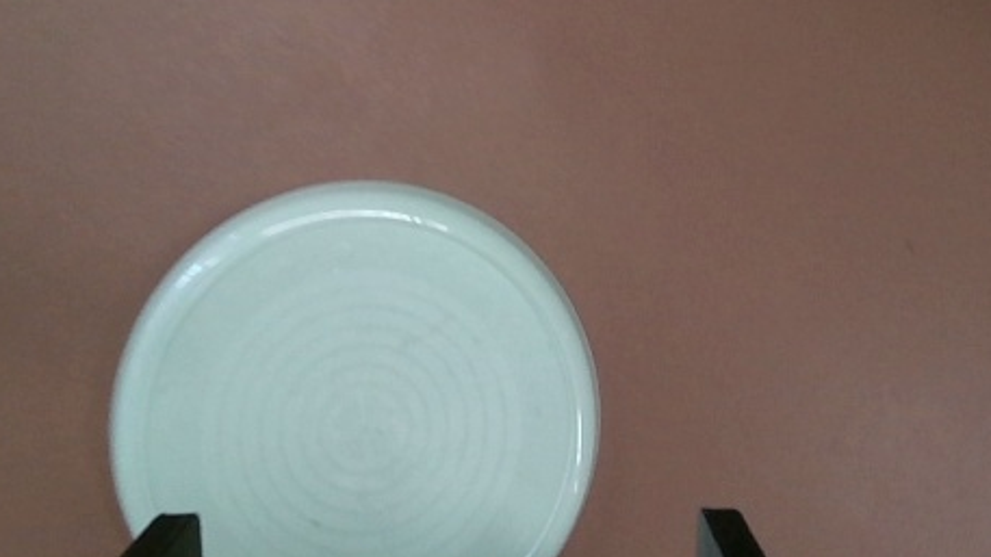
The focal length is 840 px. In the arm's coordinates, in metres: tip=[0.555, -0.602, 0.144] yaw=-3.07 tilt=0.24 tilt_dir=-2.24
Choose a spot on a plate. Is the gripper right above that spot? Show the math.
Plate: at (358, 384)
Going straight down, the gripper lands at: (412, 418)
Error right in the picture ≈ -0.019 m
Error up in the picture ≈ 0.012 m
Picture right, in the arm's axes = (cos(yaw), sin(yaw)) = (cos(-3.07), sin(-3.07)) = (-0.997, -0.072)
Picture up, in the arm's axes = (-sin(yaw), cos(yaw)) = (0.072, -0.997)
Move = error right × picture right + error up × picture up = -0.019 × (-0.997, -0.072) + 0.012 × (0.072, -0.997) = (0.020, -0.011) m
New position = tip + move = (0.555, -0.602) + (0.020, -0.011) = (0.575, -0.613) m
Length of the move = √(0.020² + (-0.011)²) = 0.023 m
Lined up (within 0.02 m)? 0.023 ≥ 0.02, so no
